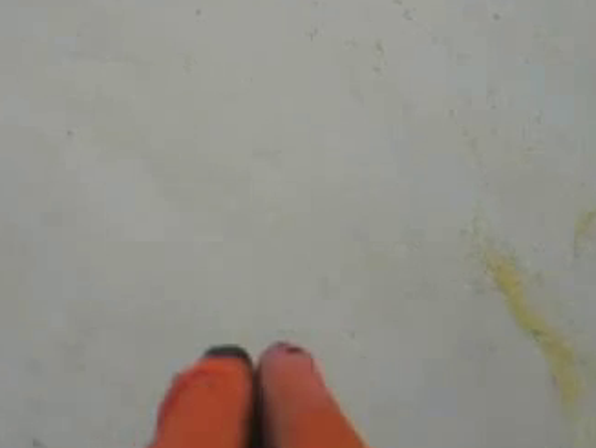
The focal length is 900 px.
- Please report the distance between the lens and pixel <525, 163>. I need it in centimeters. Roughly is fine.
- 37 centimeters.
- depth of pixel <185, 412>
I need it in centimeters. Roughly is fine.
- 10 centimeters.
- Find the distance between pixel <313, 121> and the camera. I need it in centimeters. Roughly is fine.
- 32 centimeters.
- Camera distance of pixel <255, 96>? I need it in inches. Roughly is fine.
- 12 inches.
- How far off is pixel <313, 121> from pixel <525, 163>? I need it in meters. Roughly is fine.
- 0.10 meters.
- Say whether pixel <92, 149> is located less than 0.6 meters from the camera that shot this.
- Yes.
